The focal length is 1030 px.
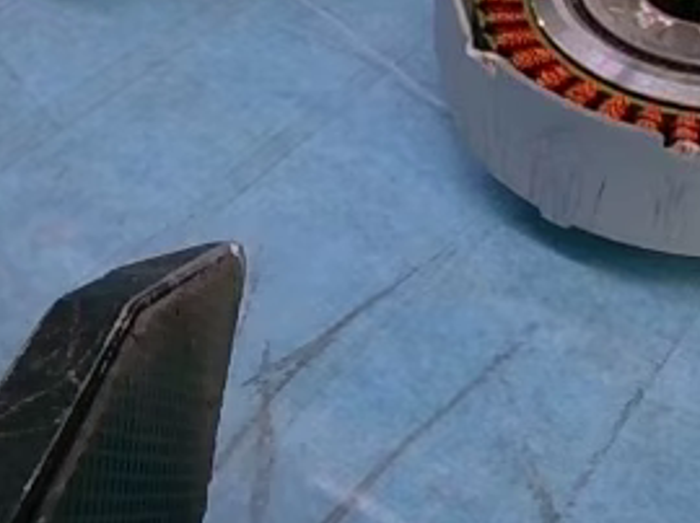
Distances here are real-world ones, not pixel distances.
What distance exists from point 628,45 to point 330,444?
0.080 metres

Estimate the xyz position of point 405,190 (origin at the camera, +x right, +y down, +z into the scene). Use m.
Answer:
(0.010, -0.013, 0.184)

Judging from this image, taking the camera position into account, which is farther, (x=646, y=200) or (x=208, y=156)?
(x=208, y=156)

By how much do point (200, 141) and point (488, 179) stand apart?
0.176 ft

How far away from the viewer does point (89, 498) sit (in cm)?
7.0

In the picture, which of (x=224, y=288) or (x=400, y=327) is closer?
(x=224, y=288)

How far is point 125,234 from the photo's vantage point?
179 millimetres

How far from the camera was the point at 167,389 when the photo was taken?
8.3 centimetres

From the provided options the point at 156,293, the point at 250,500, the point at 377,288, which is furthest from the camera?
the point at 377,288

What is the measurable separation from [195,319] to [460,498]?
0.067 meters

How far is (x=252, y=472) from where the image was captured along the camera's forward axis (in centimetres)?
14.9

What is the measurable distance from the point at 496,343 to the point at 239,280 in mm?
68

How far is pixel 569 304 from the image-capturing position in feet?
0.544

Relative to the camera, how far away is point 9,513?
0.064 meters

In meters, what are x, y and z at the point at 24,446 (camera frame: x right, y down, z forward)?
(-0.021, 0.012, 0.069)

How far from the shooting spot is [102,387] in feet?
0.243

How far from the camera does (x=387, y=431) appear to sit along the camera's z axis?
6.00 inches

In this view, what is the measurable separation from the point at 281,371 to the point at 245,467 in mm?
16

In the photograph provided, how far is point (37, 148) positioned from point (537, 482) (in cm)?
10.9

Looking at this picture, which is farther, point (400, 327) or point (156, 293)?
point (400, 327)

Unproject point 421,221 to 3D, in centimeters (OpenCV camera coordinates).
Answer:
(1.3, -0.7, 17.9)

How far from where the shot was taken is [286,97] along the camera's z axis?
20.1cm

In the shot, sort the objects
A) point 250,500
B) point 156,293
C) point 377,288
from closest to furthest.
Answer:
point 156,293, point 250,500, point 377,288
